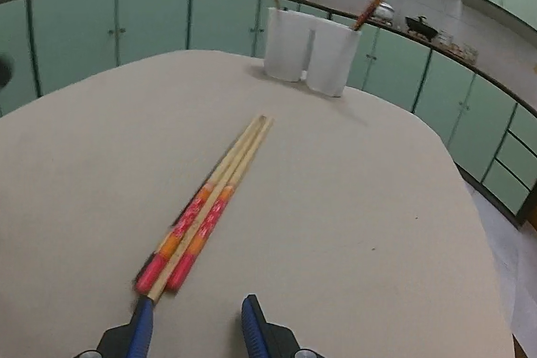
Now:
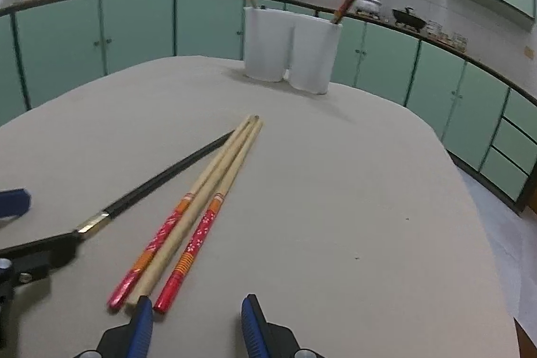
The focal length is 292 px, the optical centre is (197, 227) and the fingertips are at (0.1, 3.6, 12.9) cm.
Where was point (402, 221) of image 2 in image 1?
[407, 224]
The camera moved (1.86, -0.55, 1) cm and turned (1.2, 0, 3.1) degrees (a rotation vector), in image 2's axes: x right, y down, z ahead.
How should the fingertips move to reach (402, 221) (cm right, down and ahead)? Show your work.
Same point in image 1: (407, 224)
Lens distortion: too large to triangulate
Depth by eye ≈ 18.3 cm
Right of the camera ≈ 15.6 cm
Down from the camera ≈ -0.5 cm
Offset = (right, down, depth) - fingertips = (15.6, -0.5, 18.3) - (0.1, 3.6, 12.9) = (15.5, -4.1, 5.4) cm
Would the fingertips close on that exact spot? no
